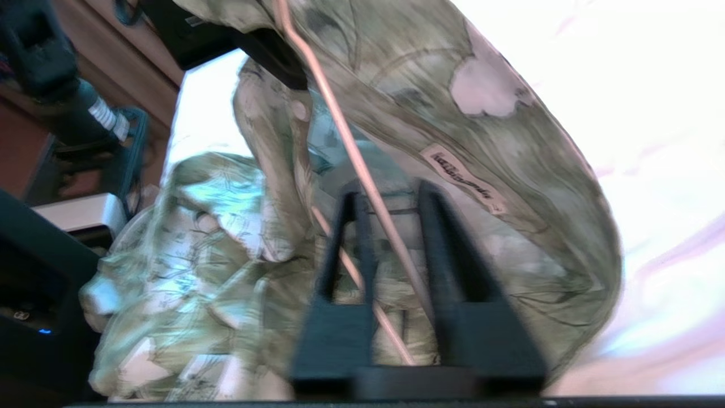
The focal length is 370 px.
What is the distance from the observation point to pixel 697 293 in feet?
0.656

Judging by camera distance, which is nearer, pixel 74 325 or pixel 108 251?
pixel 74 325

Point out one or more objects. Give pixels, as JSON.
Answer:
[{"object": "hanger rod", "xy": [351, 153]}]

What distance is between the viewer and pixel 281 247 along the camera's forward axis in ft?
0.947

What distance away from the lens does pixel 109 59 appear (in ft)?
3.935

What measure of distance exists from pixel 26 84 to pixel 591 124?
654 millimetres

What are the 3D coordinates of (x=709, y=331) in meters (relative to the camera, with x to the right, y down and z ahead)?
(0.181, 0.066, 0.190)

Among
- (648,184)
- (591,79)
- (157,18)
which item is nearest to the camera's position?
(157,18)

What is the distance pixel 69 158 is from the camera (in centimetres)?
55.4

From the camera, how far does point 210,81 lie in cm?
62.1

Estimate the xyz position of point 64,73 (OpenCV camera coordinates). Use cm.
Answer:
(-41.0, -18.0, 49.3)

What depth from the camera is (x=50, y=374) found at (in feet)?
1.100

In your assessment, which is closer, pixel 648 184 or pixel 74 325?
pixel 648 184

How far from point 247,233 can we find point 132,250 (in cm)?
20.0

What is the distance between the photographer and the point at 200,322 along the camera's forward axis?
0.985 feet

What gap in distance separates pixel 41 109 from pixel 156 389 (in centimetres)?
45.6

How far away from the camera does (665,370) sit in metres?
0.189

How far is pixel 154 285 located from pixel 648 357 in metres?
0.383
